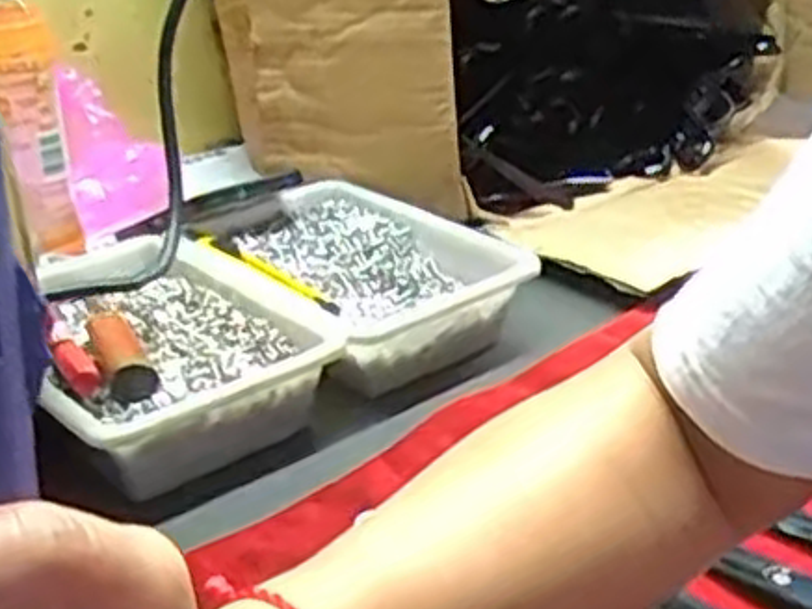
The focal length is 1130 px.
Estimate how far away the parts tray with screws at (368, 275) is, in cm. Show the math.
Endpoints: (195, 228), (495, 339)
True size ≈ 19.7 cm
Apparent size = sqrt((495 - 195)^2 + (339 - 228)^2) = 320 px
Distance from the camera = focal length * true size / apparent size = 1130 * 19.7 / 320 = 69.6 cm
